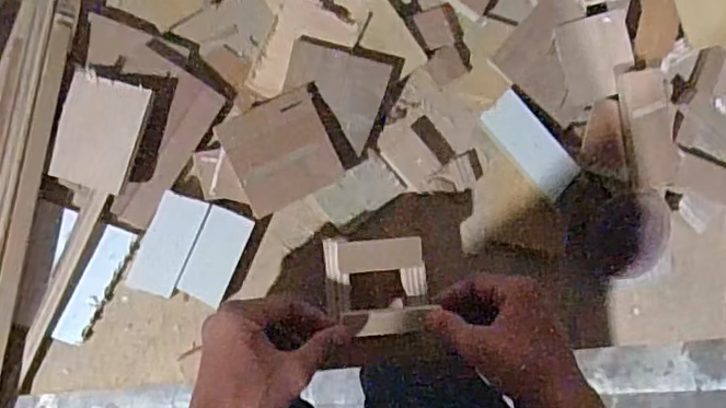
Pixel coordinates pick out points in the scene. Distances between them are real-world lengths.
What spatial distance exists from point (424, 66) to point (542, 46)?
10.4 centimetres

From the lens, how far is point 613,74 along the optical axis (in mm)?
563

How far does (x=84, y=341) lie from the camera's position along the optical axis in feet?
1.732

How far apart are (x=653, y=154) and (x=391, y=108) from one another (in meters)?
0.227

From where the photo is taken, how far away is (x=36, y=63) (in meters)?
0.512

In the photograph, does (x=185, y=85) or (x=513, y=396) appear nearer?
(x=513, y=396)

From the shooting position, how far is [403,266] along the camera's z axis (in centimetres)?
51.6

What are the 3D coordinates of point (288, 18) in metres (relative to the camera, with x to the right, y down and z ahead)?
(-0.061, -0.153, 0.532)

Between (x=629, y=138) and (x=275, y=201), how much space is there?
0.305 meters

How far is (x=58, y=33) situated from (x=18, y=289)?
205 mm

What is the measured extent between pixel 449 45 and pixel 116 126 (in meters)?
0.285

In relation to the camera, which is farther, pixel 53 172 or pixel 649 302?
pixel 649 302

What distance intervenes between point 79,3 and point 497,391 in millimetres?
447

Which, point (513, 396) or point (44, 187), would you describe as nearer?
point (513, 396)

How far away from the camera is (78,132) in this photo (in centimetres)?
51.4

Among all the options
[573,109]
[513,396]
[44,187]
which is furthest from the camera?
[573,109]

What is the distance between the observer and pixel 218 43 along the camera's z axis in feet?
1.804

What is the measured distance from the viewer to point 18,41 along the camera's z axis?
0.520 m

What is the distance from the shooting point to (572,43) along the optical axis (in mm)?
557

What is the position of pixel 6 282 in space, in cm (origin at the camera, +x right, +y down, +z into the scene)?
(-28.0, 6.2, 50.7)

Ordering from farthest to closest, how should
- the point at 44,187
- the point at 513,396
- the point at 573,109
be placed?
the point at 573,109, the point at 44,187, the point at 513,396

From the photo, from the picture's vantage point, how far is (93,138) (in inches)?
20.16

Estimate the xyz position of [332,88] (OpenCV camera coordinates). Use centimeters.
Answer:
(-2.6, -9.7, 53.8)
